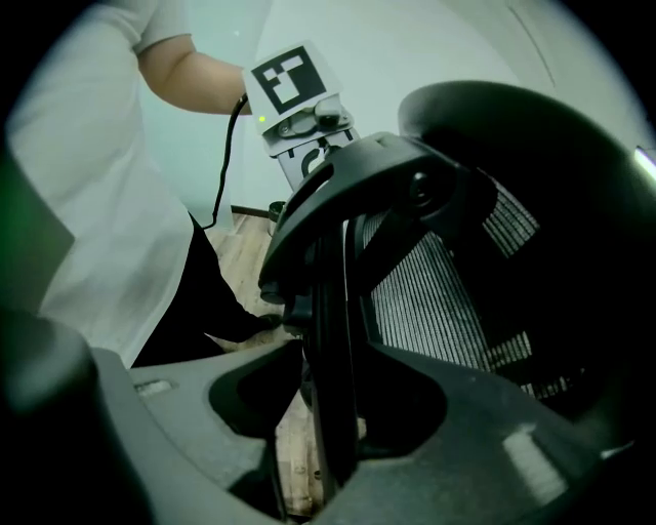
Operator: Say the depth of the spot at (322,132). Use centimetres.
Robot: 14.1 centimetres
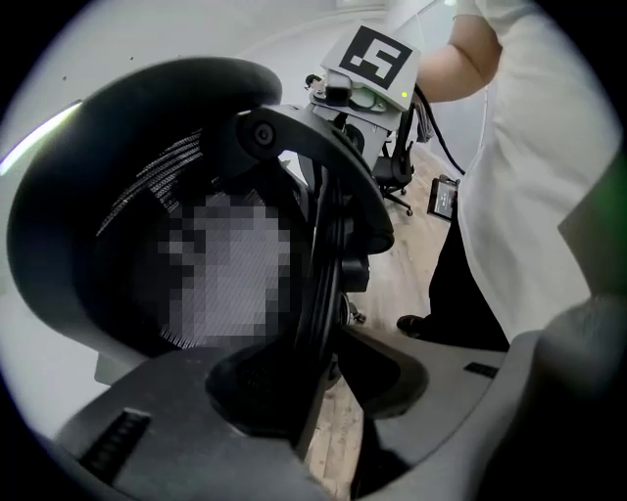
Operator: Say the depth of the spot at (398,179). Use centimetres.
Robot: 115.5 centimetres
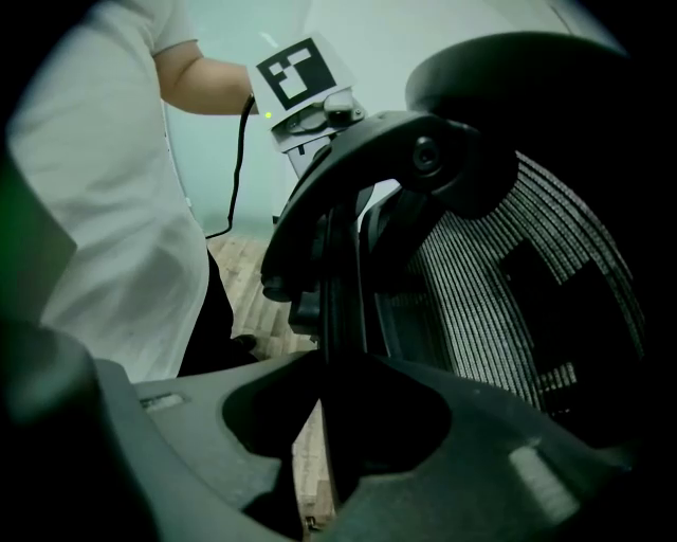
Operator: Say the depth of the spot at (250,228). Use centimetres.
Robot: 151.0 centimetres
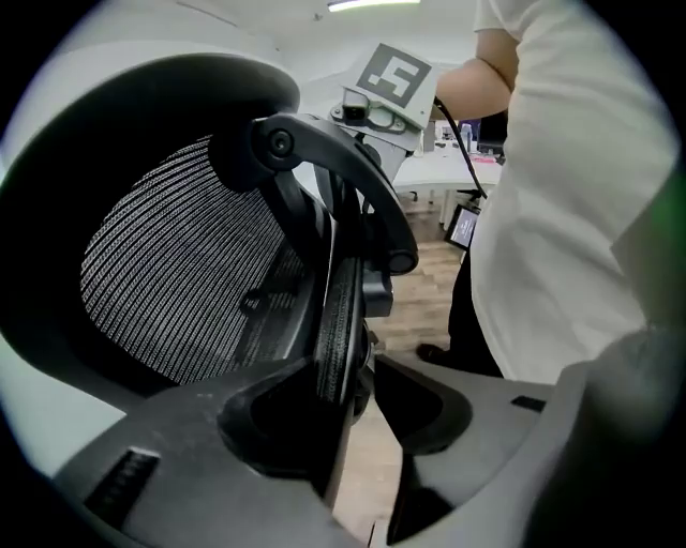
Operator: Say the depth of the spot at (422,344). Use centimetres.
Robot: 108.5 centimetres
